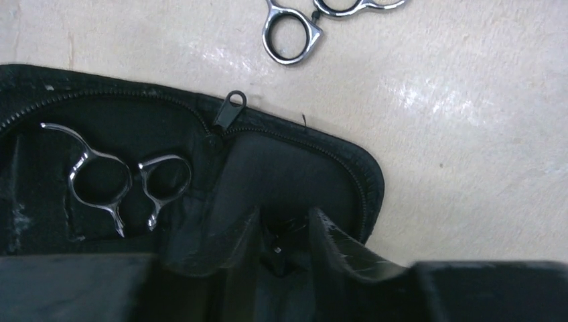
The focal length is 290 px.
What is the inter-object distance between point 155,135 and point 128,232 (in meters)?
0.055

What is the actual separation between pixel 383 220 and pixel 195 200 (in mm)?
105

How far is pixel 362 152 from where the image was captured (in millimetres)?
153

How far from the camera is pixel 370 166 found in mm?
154

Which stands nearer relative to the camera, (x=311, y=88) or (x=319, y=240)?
(x=319, y=240)

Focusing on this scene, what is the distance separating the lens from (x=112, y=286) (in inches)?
1.21

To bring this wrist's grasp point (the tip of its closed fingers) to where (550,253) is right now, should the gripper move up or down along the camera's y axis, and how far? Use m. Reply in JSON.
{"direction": "down", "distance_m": 0.019}

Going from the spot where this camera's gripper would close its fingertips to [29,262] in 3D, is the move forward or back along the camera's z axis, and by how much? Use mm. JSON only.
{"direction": "back", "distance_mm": 115}

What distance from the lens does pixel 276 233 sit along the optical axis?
160 mm

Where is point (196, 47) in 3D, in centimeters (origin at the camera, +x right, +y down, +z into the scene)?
(-5.1, -6.5, 16.0)

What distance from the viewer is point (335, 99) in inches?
5.96

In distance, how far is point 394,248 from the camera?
16.3cm

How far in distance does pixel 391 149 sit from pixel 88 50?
0.186 m

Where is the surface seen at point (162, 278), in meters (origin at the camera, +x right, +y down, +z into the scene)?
(-0.015, 0.013, 0.034)

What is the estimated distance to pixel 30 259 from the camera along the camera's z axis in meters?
0.033

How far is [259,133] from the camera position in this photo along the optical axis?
0.505 ft

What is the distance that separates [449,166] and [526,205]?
42mm

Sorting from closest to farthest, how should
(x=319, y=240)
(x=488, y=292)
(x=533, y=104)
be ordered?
(x=488, y=292)
(x=319, y=240)
(x=533, y=104)

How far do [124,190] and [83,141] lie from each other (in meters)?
0.030

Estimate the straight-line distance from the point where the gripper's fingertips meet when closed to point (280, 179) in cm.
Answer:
2.0

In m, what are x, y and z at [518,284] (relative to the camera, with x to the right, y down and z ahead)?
(0.025, 0.013, 0.031)

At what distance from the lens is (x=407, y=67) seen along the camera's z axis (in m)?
0.141

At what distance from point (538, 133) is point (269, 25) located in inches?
5.52

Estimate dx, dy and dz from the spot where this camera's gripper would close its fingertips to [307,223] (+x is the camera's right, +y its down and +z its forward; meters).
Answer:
(0.012, 0.005, 0.009)

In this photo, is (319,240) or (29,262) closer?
(29,262)

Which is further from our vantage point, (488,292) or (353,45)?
(353,45)

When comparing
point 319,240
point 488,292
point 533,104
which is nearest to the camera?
point 488,292
